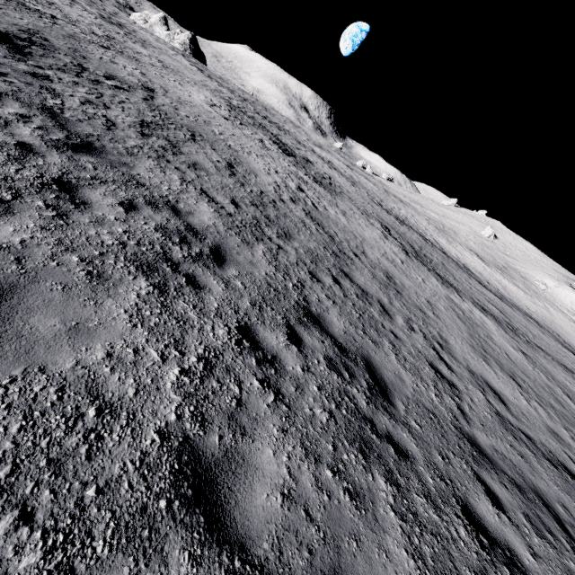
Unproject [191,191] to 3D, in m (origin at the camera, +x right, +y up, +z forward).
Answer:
(-2.72, 2.72, 8.16)

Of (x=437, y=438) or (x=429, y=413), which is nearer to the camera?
(x=437, y=438)

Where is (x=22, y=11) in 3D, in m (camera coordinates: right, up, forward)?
(-13.08, 13.61, 14.16)

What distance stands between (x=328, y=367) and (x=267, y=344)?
1.24 metres

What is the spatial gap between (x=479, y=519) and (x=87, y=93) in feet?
49.4

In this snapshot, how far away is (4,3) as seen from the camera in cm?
1358

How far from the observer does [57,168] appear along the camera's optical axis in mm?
5285

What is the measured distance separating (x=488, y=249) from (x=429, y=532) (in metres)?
67.8

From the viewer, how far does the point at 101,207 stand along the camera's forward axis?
505cm

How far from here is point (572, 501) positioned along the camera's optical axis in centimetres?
616

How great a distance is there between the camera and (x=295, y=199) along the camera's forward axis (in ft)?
47.4

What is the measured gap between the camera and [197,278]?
495 centimetres

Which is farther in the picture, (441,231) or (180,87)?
(441,231)

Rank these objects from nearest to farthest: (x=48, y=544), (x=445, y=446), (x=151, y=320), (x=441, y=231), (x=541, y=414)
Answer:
1. (x=48, y=544)
2. (x=151, y=320)
3. (x=445, y=446)
4. (x=541, y=414)
5. (x=441, y=231)

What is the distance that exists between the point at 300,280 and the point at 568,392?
1598 cm

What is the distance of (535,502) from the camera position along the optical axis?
5.30 metres

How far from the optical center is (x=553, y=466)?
702 centimetres

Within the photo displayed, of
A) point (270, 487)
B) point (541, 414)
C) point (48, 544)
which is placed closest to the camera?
point (48, 544)

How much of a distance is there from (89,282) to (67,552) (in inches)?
107

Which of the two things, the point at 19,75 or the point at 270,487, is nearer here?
the point at 270,487

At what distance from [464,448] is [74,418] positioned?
6287 millimetres

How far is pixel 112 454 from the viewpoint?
230 cm

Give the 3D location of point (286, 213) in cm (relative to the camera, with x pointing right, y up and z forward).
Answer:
(-6, 303, 1177)
